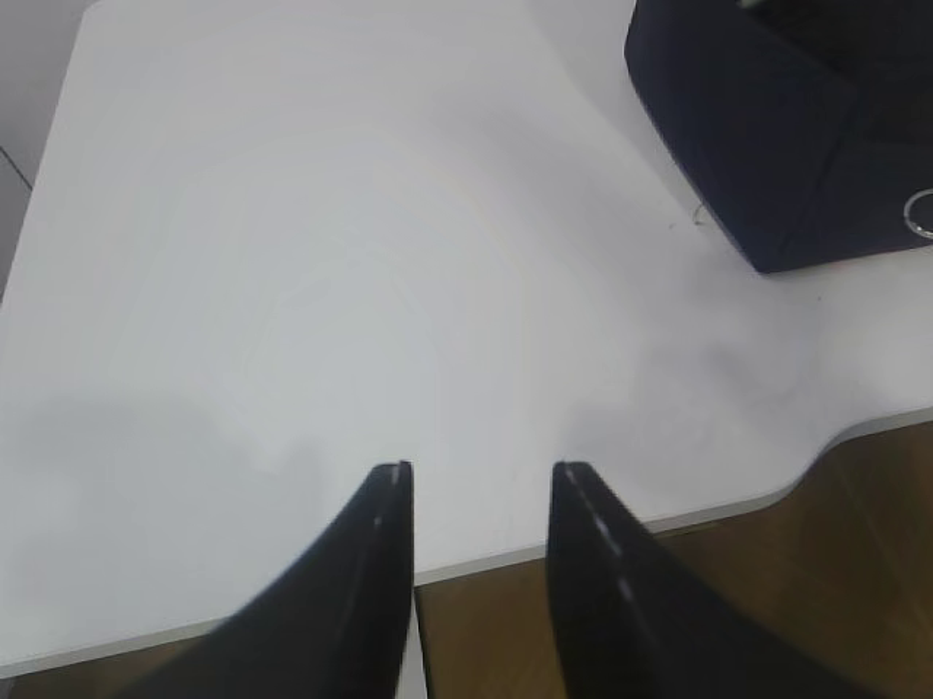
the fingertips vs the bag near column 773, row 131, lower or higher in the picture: lower
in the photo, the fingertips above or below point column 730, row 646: above
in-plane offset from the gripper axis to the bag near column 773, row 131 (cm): right: 14.7; up: 3.4
